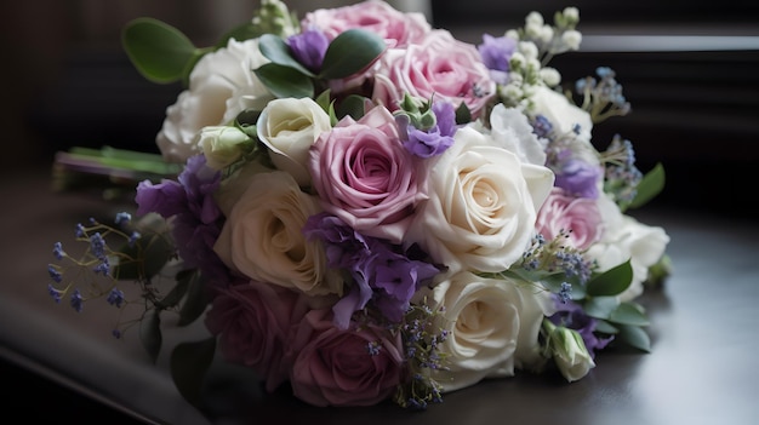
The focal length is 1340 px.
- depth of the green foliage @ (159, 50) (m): 0.843
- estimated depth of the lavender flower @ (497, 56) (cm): 77.3
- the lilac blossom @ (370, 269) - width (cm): 6.4
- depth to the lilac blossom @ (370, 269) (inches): 25.9
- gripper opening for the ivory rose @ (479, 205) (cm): 6.4
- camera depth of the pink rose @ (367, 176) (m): 0.665
